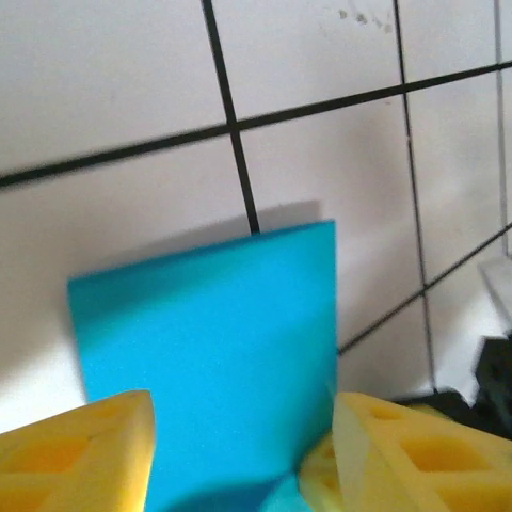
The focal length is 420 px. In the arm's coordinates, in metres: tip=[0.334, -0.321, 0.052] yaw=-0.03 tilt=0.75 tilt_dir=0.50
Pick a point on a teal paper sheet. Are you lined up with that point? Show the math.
Teal paper sheet: pixel (222, 328)
Spot straight below the gripper: (154, 361)
Offset right in the image ~ 0.024 m
Offset up in the image ~ 0.006 m
Image right, in the arm's axes = (cos(yaw), sin(yaw)) = (cos(-0.03), sin(-0.03)) = (1.000, -0.030)
Image up, in the arm's axes = (-sin(yaw), cos(yaw)) = (0.030, 1.000)
Move = offset right * image right + offset up * image up = 0.024 * (1.000, -0.030) + 0.006 * (0.030, 1.000) = (0.024, 0.005) m
New position = tip + move = (0.334, -0.321) + (0.024, 0.005) = (0.358, -0.316) m
Distance to move = sqrt(0.024**2 + 0.005**2) = 0.025 m
Lined up (within 0.02 m)? 0.025 >= 0.02, so no
